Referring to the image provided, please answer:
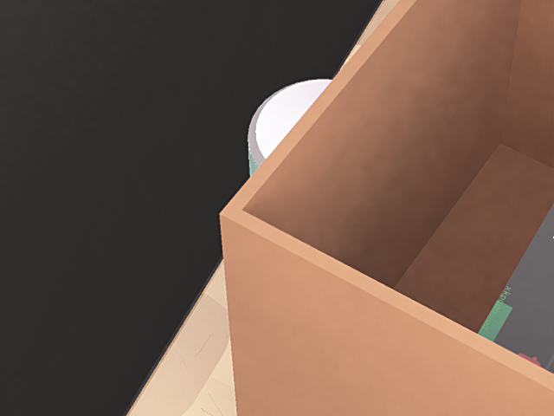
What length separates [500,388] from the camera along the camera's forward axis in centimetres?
55.8

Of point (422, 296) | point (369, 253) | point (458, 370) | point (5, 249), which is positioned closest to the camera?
point (458, 370)

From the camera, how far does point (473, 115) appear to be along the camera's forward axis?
0.809 meters

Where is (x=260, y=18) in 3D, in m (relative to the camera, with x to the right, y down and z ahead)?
(-0.020, -0.223, 1.810)

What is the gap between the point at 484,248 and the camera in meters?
0.839

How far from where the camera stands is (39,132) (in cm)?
137.9

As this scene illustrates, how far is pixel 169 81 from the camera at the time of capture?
1.619 m

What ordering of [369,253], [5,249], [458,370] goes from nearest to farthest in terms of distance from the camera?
1. [458,370]
2. [369,253]
3. [5,249]

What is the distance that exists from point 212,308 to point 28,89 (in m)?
0.560

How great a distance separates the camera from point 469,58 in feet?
2.481

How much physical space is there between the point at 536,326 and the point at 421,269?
0.677ft

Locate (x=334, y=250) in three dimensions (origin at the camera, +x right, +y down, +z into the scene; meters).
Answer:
(0.026, 0.019, 0.708)

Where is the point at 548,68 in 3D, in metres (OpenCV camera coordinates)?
(0.144, -0.074, 0.814)

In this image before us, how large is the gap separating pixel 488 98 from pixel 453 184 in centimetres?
5.1

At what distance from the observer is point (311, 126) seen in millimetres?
612

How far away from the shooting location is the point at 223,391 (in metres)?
0.793

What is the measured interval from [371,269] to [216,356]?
0.097m

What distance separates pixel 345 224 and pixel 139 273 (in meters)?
1.053

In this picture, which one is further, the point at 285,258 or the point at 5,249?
the point at 5,249

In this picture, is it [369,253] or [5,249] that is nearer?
[369,253]

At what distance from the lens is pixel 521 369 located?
0.543 m

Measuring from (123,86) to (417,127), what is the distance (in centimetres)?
81.4

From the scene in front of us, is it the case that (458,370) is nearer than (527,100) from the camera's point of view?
Yes
